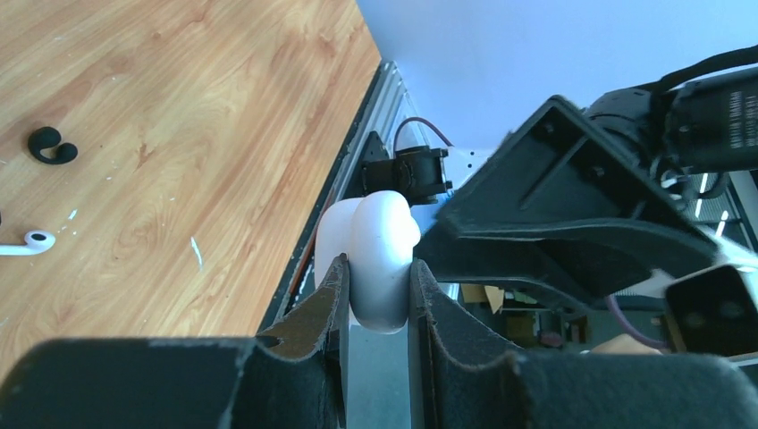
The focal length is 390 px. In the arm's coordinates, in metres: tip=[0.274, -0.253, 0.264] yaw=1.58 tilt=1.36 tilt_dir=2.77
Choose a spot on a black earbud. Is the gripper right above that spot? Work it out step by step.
Black earbud: pixel (46, 138)
Where the gripper would land: (71, 282)
Offset right in the image: about -0.037 m
Offset up in the image: about 0.093 m
Image right, in the arm's axes = (cos(yaw), sin(yaw)) = (cos(1.58), sin(1.58)) = (-0.009, 1.000)
Image up, in the arm's axes = (-sin(yaw), cos(yaw)) = (-1.000, -0.009)
Move = offset right * image right + offset up * image up = -0.037 * (-0.009, 1.000) + 0.093 * (-1.000, -0.009) = (-0.093, -0.038) m
New position = tip + move = (0.274, -0.253) + (-0.093, -0.038) = (0.181, -0.291) m
Length of the move = sqrt((-0.093)^2 + (-0.038)^2) = 0.100 m
Lined up (within 0.02 m)? 0.100 >= 0.02, so no
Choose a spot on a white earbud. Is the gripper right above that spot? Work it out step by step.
White earbud: pixel (40, 240)
Where the gripper would land: (71, 282)
Offset right in the image: about -0.026 m
Offset up in the image: about 0.025 m
Image right, in the arm's axes = (cos(yaw), sin(yaw)) = (cos(1.58), sin(1.58)) = (-0.009, 1.000)
Image up, in the arm's axes = (-sin(yaw), cos(yaw)) = (-1.000, -0.009)
Move = offset right * image right + offset up * image up = -0.026 * (-0.009, 1.000) + 0.025 * (-1.000, -0.009) = (-0.025, -0.026) m
New position = tip + move = (0.274, -0.253) + (-0.025, -0.026) = (0.249, -0.279) m
Length of the move = sqrt((-0.025)^2 + (-0.026)^2) = 0.036 m
Lined up (within 0.02 m)? 0.036 >= 0.02, so no
